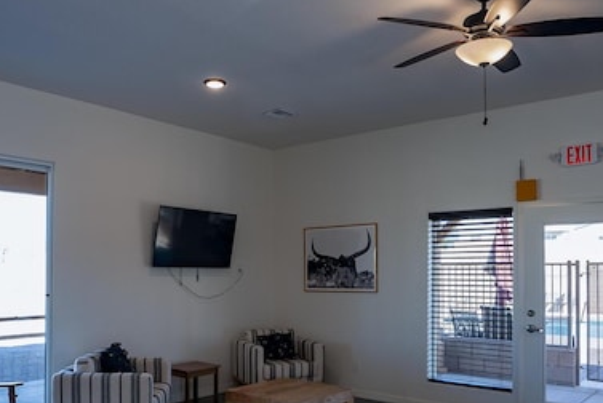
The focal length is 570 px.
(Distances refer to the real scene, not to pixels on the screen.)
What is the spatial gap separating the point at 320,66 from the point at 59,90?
91.2 inches

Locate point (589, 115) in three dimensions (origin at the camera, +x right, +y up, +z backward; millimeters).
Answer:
(2507, 732, -5187)

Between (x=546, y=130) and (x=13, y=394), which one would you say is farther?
(x=546, y=130)

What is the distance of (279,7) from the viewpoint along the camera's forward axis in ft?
11.4

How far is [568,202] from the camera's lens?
521 centimetres

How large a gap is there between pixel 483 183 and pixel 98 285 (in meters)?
3.86

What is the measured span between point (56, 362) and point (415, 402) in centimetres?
357

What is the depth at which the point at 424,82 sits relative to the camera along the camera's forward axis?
4.82m

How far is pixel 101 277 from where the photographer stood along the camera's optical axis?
5.35 m

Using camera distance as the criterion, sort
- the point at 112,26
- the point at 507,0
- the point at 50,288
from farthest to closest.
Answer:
the point at 50,288 > the point at 112,26 > the point at 507,0

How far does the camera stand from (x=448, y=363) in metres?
5.78

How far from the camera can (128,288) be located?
557 centimetres

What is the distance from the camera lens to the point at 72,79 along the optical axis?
469 centimetres

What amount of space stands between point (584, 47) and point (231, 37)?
96.0 inches

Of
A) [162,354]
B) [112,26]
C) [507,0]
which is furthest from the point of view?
[162,354]

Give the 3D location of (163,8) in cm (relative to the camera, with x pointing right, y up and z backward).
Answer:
(-83, 114, -348)

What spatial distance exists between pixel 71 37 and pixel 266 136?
10.0 feet

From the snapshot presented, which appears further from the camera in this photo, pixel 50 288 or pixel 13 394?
pixel 50 288

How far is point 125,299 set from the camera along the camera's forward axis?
5.53 m

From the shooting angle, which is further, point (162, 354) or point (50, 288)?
point (162, 354)

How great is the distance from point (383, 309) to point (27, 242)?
3.66m

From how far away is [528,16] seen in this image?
369 cm

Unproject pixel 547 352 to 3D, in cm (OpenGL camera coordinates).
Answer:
(222, -138, -517)
